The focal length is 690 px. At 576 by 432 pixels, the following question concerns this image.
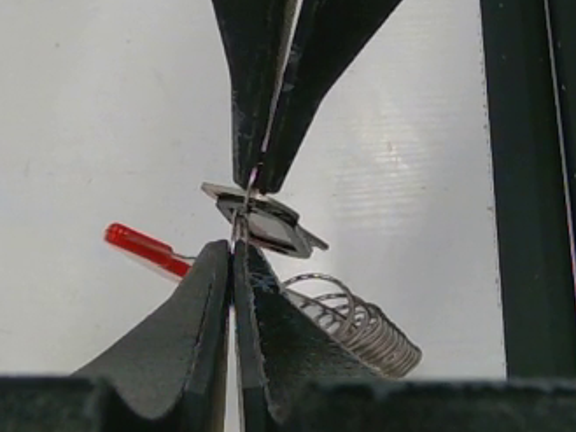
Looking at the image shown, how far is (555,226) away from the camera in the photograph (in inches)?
13.67

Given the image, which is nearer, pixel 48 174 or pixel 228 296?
pixel 228 296

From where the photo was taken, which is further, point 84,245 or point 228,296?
point 84,245

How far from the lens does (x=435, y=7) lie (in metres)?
0.387

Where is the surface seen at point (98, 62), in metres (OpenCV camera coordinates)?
(-0.118, -0.096, 0.417)

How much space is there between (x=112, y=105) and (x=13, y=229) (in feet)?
0.310

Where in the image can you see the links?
(361, 331)

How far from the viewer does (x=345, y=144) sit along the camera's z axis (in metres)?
0.375

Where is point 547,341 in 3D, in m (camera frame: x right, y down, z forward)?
(0.121, 0.059, 0.333)

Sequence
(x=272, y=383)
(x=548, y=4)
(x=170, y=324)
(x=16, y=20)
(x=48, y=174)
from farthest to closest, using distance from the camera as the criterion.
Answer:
(x=16, y=20) → (x=48, y=174) → (x=548, y=4) → (x=170, y=324) → (x=272, y=383)

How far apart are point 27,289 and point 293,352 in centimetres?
33.2

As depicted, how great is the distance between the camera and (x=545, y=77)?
368 millimetres

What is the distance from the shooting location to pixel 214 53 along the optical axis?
0.404 m

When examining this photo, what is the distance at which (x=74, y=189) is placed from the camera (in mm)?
396

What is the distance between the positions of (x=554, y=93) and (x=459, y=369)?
0.152 m

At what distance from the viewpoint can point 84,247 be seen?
1.264 feet

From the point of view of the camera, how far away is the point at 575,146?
0.353 m

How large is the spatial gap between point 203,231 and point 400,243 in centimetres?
10.5
